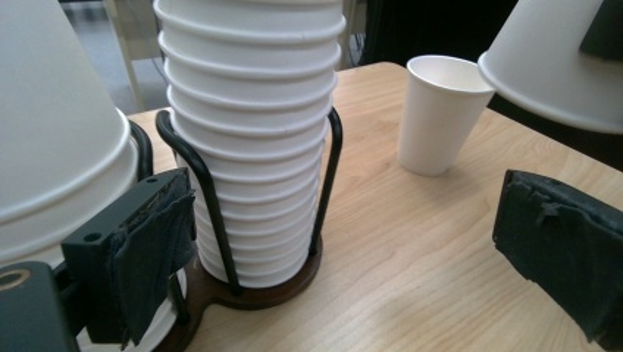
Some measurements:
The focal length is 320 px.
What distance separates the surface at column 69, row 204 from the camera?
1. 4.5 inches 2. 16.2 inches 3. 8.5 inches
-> 1. 4.5 inches
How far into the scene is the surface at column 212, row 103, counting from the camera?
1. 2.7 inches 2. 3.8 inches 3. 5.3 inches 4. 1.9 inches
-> 3. 5.3 inches
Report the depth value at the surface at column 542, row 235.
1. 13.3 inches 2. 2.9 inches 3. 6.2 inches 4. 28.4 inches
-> 2. 2.9 inches
